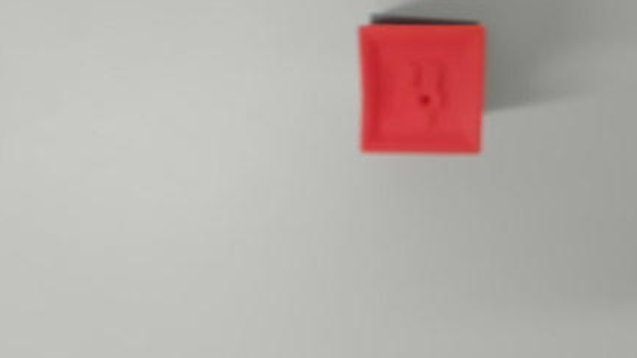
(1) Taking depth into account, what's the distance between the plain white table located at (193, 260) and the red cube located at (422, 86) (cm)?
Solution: 20.6 centimetres
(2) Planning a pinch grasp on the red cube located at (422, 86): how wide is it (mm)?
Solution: 53 millimetres
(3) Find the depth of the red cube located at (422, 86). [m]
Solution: 0.329 metres
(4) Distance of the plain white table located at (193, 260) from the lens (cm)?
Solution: 46.0 centimetres
